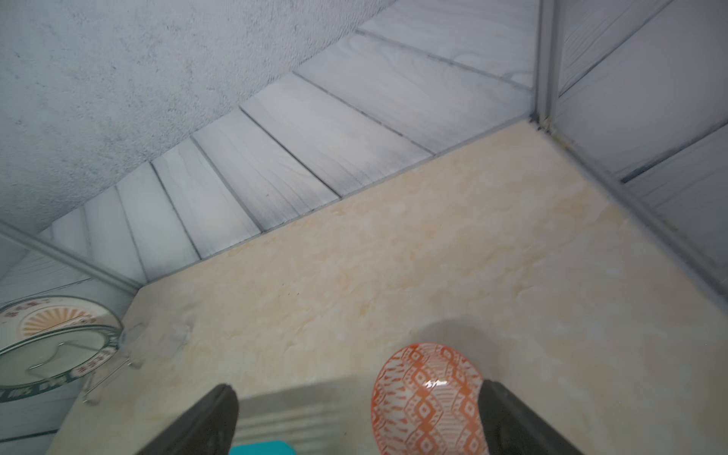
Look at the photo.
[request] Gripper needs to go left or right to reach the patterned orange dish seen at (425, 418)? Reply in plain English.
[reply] For the patterned orange dish seen at (425, 418), it's right.
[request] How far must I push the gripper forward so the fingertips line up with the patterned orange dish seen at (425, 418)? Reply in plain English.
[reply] Estimated 10.1cm.
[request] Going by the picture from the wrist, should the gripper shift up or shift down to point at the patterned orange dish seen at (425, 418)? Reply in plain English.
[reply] Shift down, then it points at the patterned orange dish seen at (425, 418).
